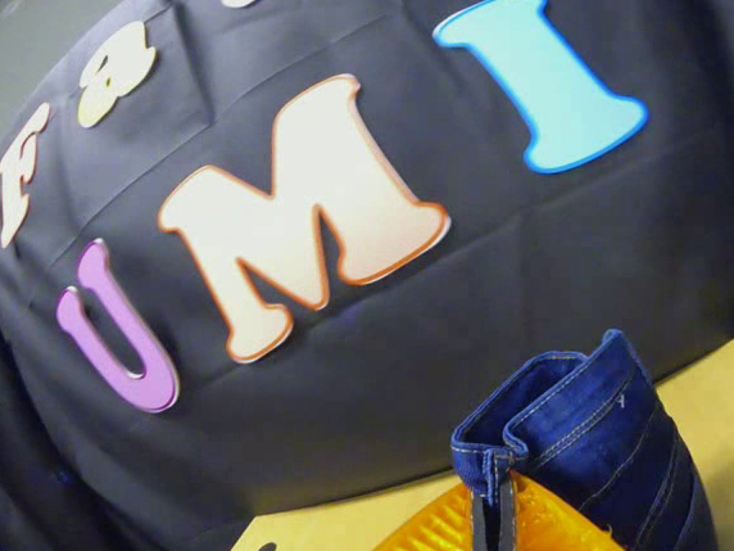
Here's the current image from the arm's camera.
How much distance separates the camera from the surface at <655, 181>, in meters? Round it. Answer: roughly 0.42 m
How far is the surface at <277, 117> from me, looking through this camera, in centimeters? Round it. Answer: roughly 54 cm
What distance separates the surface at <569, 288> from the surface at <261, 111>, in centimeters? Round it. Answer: roughly 51 cm
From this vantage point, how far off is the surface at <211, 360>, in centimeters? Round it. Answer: roughly 61 cm
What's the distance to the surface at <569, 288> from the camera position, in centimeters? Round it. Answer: roughly 47 cm
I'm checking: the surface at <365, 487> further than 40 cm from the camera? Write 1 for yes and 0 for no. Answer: 1
